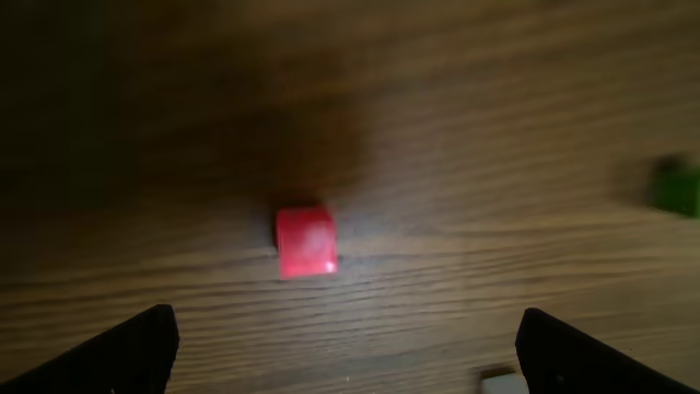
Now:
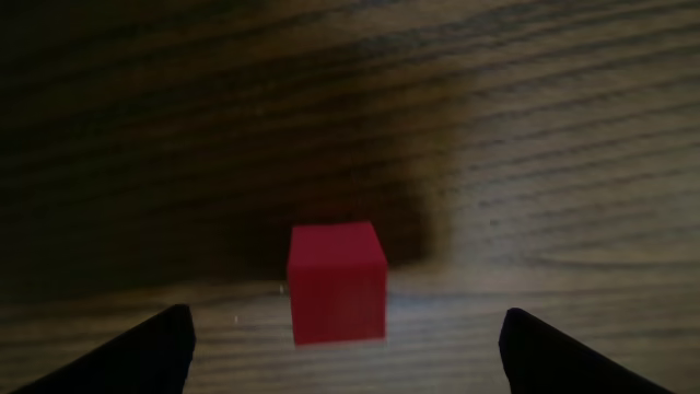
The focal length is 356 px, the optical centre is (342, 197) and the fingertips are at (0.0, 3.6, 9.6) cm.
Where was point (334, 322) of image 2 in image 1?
[305, 256]
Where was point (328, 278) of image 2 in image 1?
[301, 231]
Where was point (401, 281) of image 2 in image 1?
[349, 247]
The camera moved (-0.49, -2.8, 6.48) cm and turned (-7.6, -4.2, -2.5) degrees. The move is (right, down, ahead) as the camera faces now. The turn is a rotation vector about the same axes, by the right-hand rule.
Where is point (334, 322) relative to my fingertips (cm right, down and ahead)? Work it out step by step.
In image 1: (305, 256)
Lens distortion: small
With the camera's turn undone = (305, 256) rotated by (7.6, 4.2, 2.5) degrees = (330, 207)
Disparity in y = 207 − 322 = -115 px
Pixels from centre = 207 − 197 = 10 px
Depth = (focal length × move down − pixels from centre × move ahead) / disparity = (356 × (-2.8) − 10 × 6.48) / (-115) = (-996.8 − 64.8) / (-115) = -1061.6 / (-115) = 9.2 cm
Right of the camera = (x − centre x) × depth / focal length = (334 − 342) × 9.2 / 356 = -0.2 cm
Down from the camera = (y − centre y) × depth / focal length = (322 − 197) × 9.2 / 356 = 3.2 cm
From the fingertips = (right, down, depth) − fingertips = (-0.2, 3.2, 9.2) − (0.0, 3.6, 9.6) = (-0.2, -0.4, -0.4) cm
Between the fingers? yes
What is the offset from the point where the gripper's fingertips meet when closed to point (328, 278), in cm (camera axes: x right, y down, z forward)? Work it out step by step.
In image 1: (301, 231)
Lens distortion: small
With the camera's turn undone = (301, 231) rotated by (7.6, 4.2, 2.5) degrees = (327, 182)
Disparity in y = 182 − 278 = -96 px
Pixels from centre = 182 − 197 = -15 px
Depth = (focal length × move down − pixels from centre × move ahead) / disparity = (356 × (-2.8) − (-15) × 6.48) / (-96) = (-996.8 − (-97.2)) / (-96) = -899.6 / (-96) = 9.4 cm
Right of the camera = (x − centre x) × depth / focal length = (328 − 342) × 9.4 / 356 = -0.4 cm
Down from the camera = (y − centre y) × depth / focal length = (278 − 197) × 9.4 / 356 = 2.1 cm
From the fingertips = (right, down, depth) − fingertips = (-0.4, 2.1, 9.4) − (0.0, 3.6, 9.6) = (-0.4, -1.5, -0.2) cm
Between the fingers? maybe
